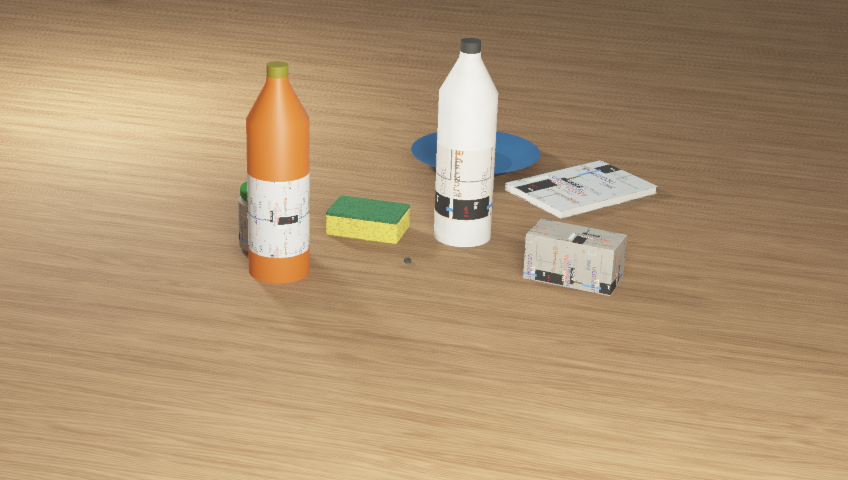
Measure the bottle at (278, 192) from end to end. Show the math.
Real size ≈ 31.7 cm
Opposite edges: (276, 61), (280, 282)
Size in pixels = √((280 − 276)² + (282 − 61)²) = 221 px
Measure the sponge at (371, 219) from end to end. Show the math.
Real size ≈ 12.7 cm
Opposite edges: (326, 213), (408, 224)
Size in pixels = √((408 − 326)² + (224 − 213)²) = 83 px
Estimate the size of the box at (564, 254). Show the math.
Real size ≈ 14.3 cm
Opposite edges: (525, 247), (623, 266)
Size in pixels = √((623 − 525)² + (266 − 247)²) = 100 px
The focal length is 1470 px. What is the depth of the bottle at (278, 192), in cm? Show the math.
Distance = focal length × real size ÷ size in pixels = 1470 × 31.7 ÷ 221 = 210.9 cm
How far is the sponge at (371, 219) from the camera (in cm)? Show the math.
Distance = focal length × real size ÷ size in pixels = 1470 × 12.7 ÷ 83 = 224.9 cm
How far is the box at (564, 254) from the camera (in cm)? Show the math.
Distance = focal length × real size ÷ size in pixels = 1470 × 14.3 ÷ 100 = 210.2 cm
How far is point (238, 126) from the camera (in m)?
2.705
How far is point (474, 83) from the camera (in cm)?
214.3
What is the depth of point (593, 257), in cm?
207.8
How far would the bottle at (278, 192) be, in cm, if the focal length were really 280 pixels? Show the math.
Distance = focal length × real size ÷ size in pixels = 280 × 31.7 ÷ 221 = 40.2 cm
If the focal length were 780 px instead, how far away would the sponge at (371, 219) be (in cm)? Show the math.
Distance = focal length × real size ÷ size in pixels = 780 × 12.7 ÷ 83 = 119.3 cm
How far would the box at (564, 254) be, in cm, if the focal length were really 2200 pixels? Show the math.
Distance = focal length × real size ÷ size in pixels = 2200 × 14.3 ÷ 100 = 314.6 cm
